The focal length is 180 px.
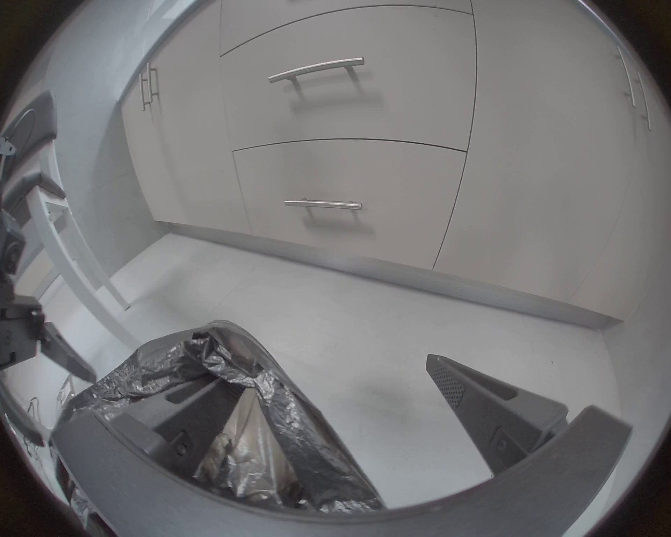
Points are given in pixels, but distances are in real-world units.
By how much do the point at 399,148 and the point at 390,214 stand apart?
0.107 m

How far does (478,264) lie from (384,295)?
0.219 meters

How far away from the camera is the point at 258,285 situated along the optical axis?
18.24 inches

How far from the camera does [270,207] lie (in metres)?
0.378

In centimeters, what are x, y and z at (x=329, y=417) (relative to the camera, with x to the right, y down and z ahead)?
(-0.9, 23.1, 23.1)

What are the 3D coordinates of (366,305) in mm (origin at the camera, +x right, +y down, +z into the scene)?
(71, 84, 408)

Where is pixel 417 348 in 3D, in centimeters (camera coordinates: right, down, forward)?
(16.0, 15.6, 31.5)

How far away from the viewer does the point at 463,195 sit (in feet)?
0.743

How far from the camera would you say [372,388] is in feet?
0.866

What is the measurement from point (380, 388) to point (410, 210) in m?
0.299

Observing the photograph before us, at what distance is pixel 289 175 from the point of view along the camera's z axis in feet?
1.048

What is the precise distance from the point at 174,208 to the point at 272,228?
0.545 metres

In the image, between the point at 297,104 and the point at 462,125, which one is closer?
the point at 462,125

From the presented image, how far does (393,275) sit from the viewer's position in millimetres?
436

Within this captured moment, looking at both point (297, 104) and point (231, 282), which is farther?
point (231, 282)

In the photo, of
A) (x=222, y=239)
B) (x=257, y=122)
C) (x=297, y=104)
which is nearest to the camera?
(x=297, y=104)

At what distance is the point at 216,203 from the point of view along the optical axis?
44.3 cm

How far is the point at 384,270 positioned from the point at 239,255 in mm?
478

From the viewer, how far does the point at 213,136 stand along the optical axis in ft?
1.040

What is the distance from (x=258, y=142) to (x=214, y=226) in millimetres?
331

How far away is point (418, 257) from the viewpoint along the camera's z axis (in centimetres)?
32.0

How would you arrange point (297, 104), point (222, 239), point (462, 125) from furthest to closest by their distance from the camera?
point (222, 239) > point (297, 104) > point (462, 125)
